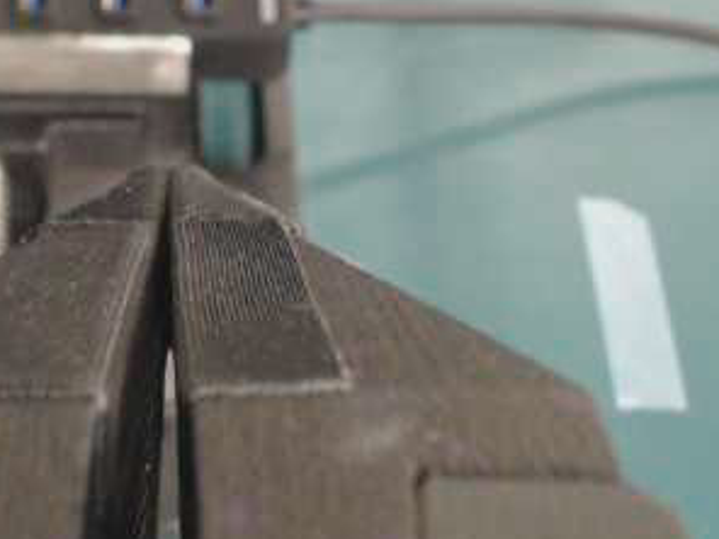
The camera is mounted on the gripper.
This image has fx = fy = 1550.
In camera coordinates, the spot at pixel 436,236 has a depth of 40.4 centimeters.
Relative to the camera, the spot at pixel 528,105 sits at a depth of 42.9 centimeters.
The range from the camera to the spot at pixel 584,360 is 39.3 centimeters.
